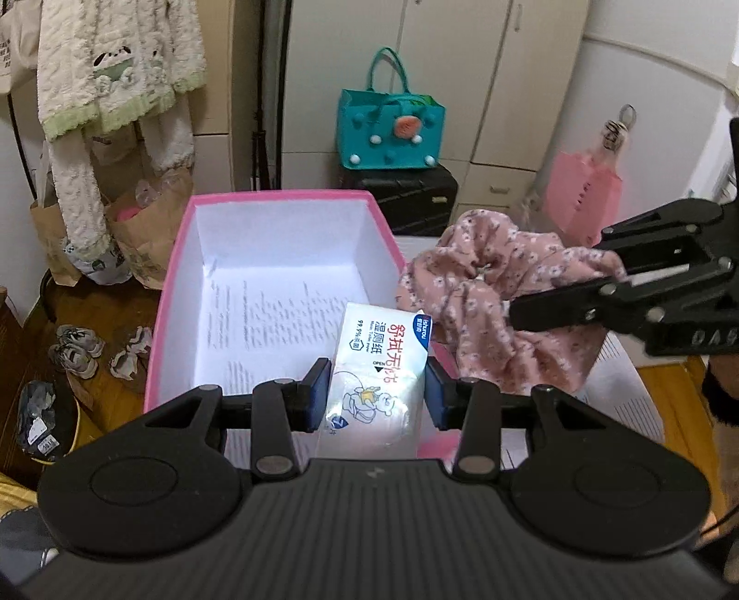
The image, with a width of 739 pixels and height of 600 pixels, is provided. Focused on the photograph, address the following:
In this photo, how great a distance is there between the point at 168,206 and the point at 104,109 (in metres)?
0.398

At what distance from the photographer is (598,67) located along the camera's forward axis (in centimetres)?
83.4

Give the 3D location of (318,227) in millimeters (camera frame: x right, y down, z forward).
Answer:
(-61, -65, 383)

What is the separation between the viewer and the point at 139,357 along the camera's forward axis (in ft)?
2.983

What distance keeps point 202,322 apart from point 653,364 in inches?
70.04

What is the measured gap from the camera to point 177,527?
3.6cm

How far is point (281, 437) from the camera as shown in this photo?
68 mm

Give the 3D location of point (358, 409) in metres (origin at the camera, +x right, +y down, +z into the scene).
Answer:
(-0.006, 0.049, 0.131)

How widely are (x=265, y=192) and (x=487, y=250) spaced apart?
0.261 m

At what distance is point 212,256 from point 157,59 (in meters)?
0.679

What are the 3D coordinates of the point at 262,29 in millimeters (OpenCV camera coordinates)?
(-373, -862, 882)

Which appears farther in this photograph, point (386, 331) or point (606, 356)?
point (606, 356)

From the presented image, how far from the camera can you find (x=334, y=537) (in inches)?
1.54

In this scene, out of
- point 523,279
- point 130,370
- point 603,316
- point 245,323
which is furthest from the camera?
point 130,370

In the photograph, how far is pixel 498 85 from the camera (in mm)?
960

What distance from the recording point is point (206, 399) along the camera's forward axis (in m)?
0.082

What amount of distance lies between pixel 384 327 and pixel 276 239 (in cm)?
26.6

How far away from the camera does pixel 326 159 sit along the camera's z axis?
1.044 m

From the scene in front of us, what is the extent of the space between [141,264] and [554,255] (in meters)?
1.053

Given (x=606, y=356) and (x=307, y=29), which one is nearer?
(x=606, y=356)

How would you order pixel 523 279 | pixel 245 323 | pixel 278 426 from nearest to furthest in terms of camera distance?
pixel 278 426, pixel 523 279, pixel 245 323

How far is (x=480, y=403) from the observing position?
3.45 inches

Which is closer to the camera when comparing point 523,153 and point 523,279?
point 523,279
